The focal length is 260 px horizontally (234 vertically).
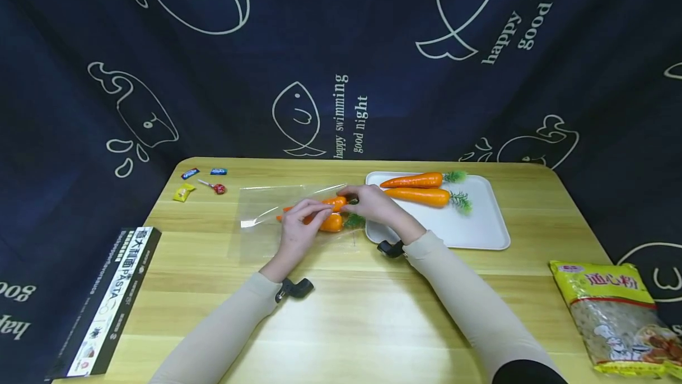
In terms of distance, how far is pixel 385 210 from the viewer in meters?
0.486

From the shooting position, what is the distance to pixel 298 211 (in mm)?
489

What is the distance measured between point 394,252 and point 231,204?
1.292 feet

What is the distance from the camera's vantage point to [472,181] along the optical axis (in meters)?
0.646

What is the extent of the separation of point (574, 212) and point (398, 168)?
16.18 inches

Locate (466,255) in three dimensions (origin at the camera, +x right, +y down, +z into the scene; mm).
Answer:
(257, 145, 545)

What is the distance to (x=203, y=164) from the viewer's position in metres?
0.699

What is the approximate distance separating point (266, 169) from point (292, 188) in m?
0.122

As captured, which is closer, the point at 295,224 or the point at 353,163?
the point at 295,224

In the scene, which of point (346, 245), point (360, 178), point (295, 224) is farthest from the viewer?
point (360, 178)

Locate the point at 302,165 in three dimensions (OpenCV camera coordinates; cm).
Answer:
(-10.1, -7.7, 69.4)

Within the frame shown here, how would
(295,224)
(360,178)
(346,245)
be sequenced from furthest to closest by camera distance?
(360,178) > (346,245) > (295,224)

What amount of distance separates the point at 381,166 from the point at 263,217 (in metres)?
0.328

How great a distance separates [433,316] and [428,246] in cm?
15.8

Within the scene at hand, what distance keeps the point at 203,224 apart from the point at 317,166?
12.36 inches

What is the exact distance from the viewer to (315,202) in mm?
510

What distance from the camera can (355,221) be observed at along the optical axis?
0.579 meters

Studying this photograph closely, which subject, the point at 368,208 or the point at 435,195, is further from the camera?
the point at 435,195

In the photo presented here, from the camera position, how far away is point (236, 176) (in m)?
0.678

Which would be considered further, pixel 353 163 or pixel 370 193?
pixel 353 163

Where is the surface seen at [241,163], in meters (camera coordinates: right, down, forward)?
(-0.271, -0.085, 0.706)

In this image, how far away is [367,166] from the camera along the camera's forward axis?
2.271 feet

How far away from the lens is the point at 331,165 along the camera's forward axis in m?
0.694
